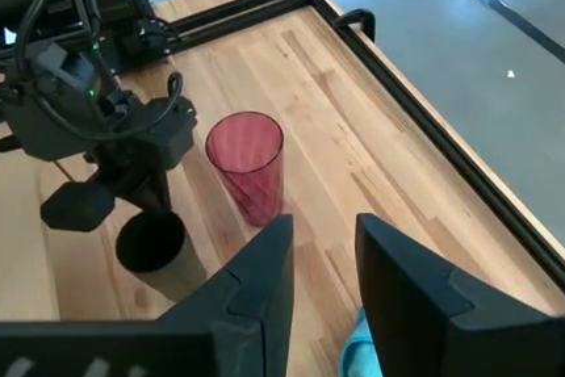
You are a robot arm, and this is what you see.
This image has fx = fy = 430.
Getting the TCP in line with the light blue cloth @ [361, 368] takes 6.5 centimetres right and 30.5 centimetres down.
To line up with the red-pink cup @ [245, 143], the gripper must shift left.
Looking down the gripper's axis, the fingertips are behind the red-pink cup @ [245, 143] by 41.6 centimetres.
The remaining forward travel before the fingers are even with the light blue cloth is 24.4 centimetres.
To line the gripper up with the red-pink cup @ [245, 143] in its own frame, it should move 6.7 centimetres left and 11.5 centimetres down.
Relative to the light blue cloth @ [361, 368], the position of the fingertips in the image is higher.
